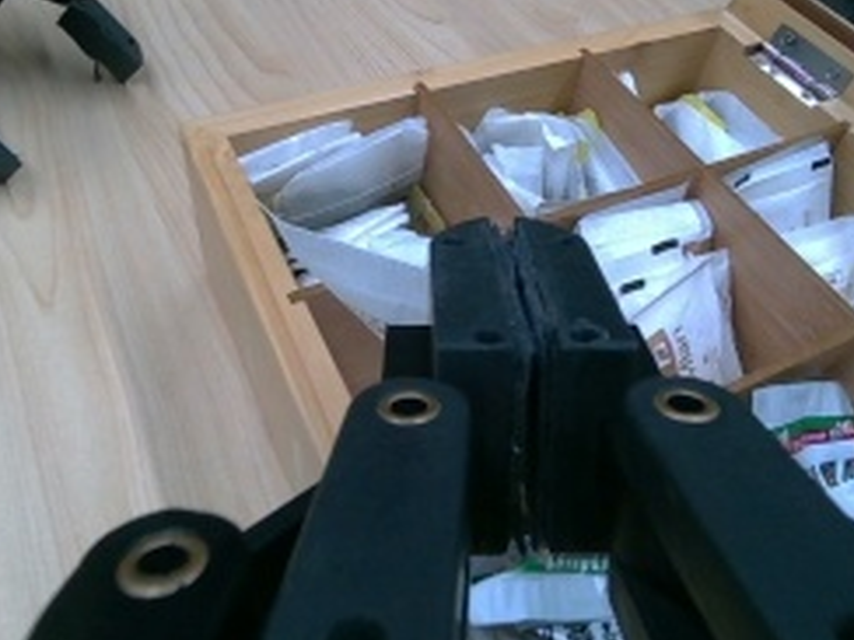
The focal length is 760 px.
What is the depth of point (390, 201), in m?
0.271
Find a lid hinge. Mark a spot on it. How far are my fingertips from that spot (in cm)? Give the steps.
Where the fingertips would meet: at (499, 285), depth ≈ 11.2 cm
Lid hinge: at (789, 57), depth ≈ 30.0 cm
Ahead = object depth − fingertip depth = 30.0 − 11.2 = 18.8 cm
Right of the fingertips ≈ 13.0 cm
Down from the fingertips ≈ -7.6 cm
Total distance = √(ahead² + right² + down²) = √(18.8² + 13.0² + (-7.6)²) = 24.1 cm
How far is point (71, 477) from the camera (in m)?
0.234
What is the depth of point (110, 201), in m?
0.313
